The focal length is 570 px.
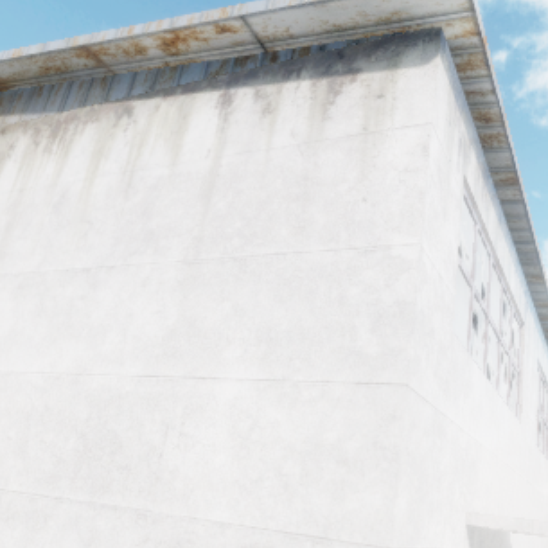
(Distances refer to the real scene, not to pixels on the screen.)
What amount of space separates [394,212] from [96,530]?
14.2ft

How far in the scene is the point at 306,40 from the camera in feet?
23.7

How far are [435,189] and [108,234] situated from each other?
4.18 meters

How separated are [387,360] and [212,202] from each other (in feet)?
10.0

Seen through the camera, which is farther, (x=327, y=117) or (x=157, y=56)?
(x=157, y=56)

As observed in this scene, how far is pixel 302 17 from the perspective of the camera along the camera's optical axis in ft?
22.6

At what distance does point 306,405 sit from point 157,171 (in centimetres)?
395

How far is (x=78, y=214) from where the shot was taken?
323 inches

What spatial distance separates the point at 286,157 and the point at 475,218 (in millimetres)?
2905

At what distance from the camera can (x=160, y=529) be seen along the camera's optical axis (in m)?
5.49

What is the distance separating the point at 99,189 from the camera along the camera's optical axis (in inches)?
322

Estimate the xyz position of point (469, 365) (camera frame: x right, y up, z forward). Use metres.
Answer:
(2.48, -1.15, 6.91)

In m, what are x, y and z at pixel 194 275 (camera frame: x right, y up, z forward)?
(-0.84, -0.03, 6.64)

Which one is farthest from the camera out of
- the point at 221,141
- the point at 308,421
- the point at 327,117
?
the point at 221,141

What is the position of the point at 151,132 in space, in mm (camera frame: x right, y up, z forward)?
(-1565, 1880, 8145)

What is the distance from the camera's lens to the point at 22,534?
634 cm

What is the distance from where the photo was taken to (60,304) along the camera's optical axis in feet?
24.9

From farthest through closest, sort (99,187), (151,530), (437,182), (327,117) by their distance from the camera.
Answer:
(99,187) → (327,117) → (437,182) → (151,530)

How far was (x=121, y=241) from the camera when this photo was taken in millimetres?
7519

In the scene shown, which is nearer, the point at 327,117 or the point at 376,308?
the point at 376,308

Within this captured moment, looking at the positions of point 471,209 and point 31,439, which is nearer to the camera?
point 31,439

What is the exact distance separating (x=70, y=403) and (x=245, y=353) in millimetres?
2298

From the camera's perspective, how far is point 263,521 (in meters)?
4.98
